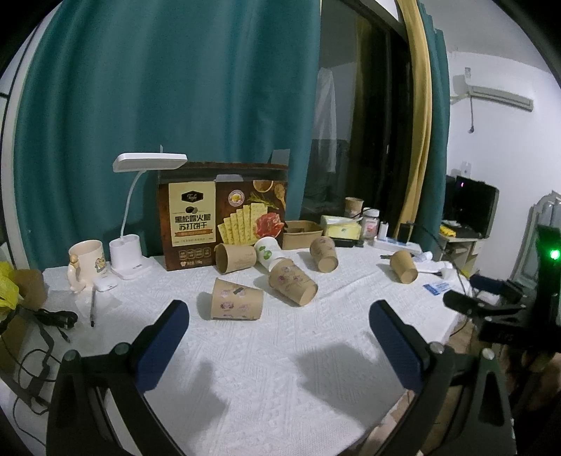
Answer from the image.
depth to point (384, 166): 113.8 centimeters.
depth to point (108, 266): 43.3 centimeters.
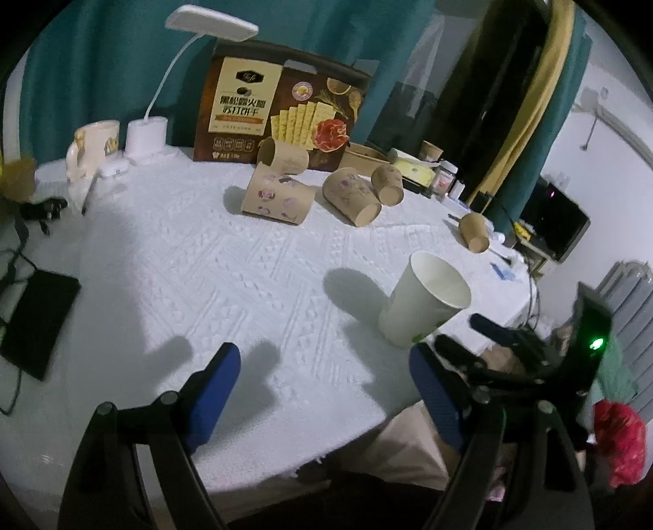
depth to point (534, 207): 126.3 centimeters.
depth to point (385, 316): 24.6 centimeters.
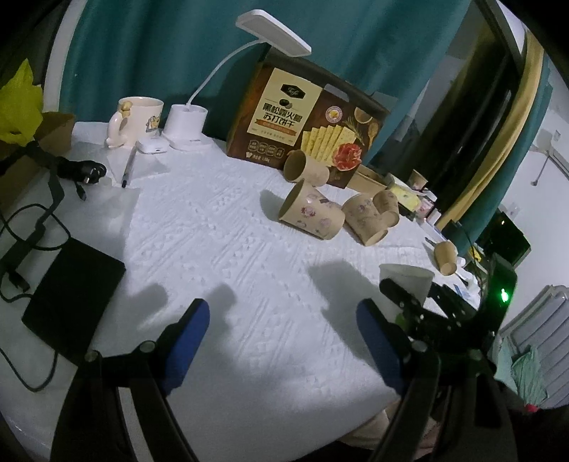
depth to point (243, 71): 39.3 centimeters.
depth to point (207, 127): 48.2 centimeters.
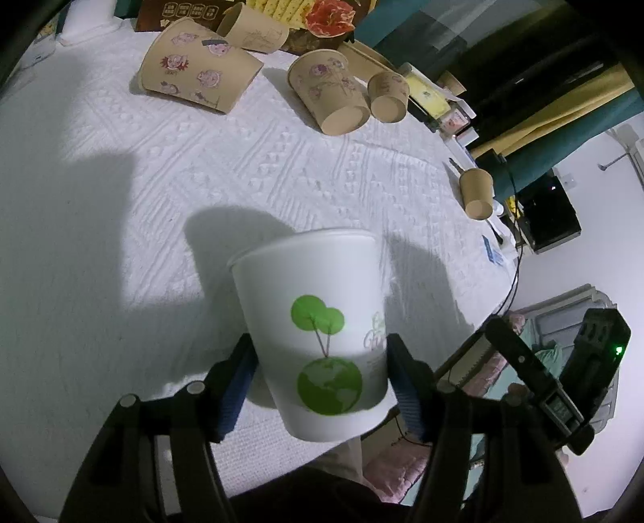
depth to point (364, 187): 22.9 centimeters.
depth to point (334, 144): 22.9 centimeters.
